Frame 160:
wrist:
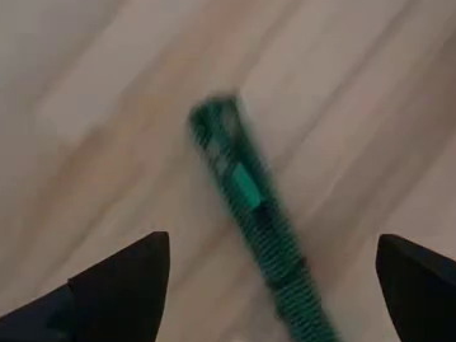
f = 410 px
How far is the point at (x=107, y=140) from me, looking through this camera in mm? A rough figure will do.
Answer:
156 mm.
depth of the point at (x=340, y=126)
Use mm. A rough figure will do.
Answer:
164 mm.
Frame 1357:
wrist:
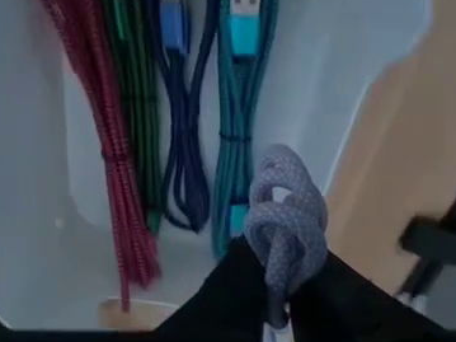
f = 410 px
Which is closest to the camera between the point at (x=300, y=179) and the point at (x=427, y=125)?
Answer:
The point at (x=300, y=179).
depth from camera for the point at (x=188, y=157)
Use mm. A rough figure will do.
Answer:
210 mm.
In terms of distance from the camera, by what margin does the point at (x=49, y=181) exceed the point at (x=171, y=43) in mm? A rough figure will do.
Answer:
38 mm.
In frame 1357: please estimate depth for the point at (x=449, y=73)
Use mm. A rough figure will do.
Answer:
204 mm.
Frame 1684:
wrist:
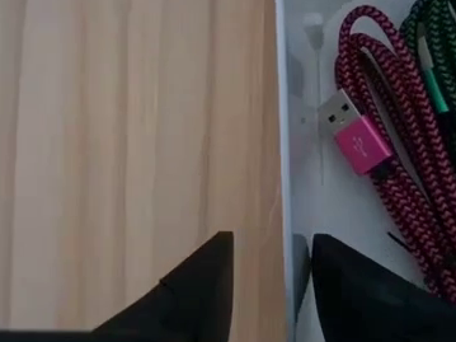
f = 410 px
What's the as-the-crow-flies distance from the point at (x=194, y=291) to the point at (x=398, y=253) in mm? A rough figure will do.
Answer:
88 mm.
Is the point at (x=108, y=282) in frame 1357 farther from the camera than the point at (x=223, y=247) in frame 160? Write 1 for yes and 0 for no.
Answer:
1
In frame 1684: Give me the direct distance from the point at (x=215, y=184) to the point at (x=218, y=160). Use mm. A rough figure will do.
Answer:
10 mm.
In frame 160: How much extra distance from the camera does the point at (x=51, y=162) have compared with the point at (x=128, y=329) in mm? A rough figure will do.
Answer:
77 mm.
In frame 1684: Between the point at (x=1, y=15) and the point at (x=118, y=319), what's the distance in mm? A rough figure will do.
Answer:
184 mm.
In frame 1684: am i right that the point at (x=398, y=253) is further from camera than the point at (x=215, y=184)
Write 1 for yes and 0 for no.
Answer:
0
